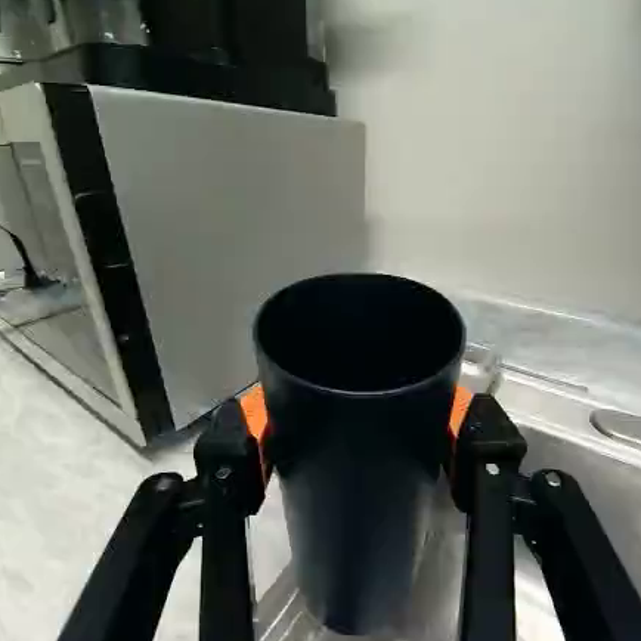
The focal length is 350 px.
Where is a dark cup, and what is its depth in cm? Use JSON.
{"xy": [359, 352], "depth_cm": 17.0}
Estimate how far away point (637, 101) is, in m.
0.372
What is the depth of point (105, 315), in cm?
27.0
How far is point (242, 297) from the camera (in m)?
0.375
